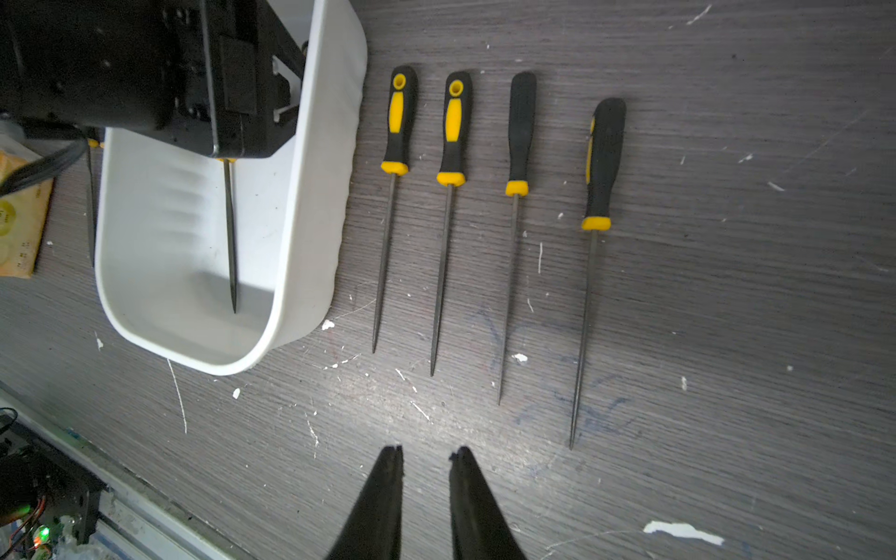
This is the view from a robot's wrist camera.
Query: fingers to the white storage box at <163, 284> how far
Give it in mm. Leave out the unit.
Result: 257
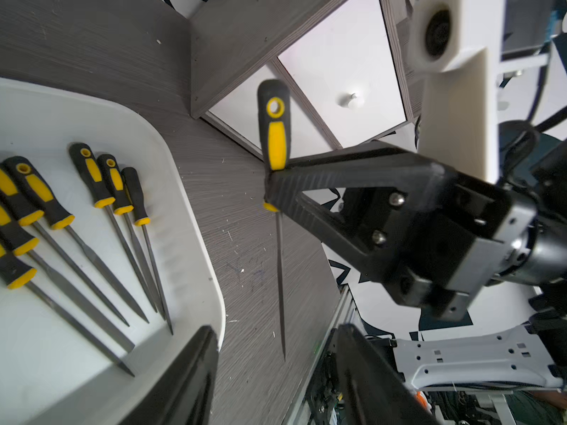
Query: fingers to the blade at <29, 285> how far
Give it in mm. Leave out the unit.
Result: 198
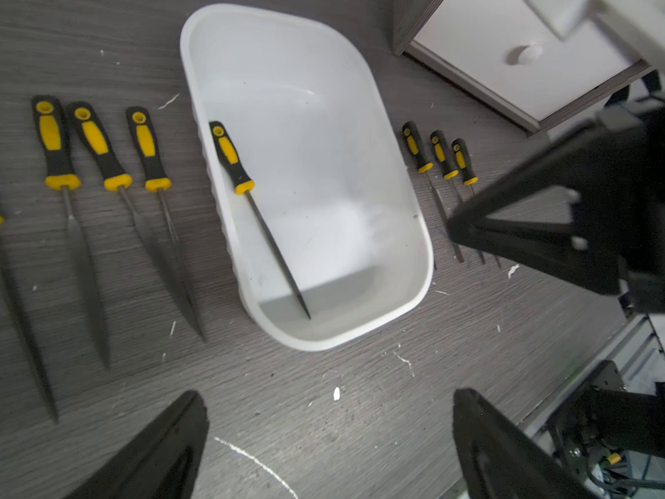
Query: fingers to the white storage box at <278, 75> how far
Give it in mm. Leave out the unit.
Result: 278
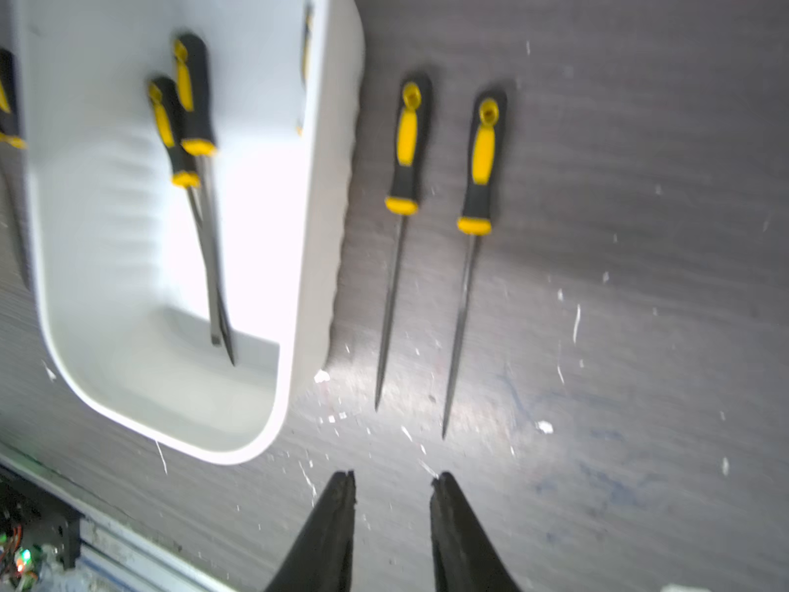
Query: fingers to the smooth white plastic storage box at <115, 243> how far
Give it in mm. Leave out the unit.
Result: 225
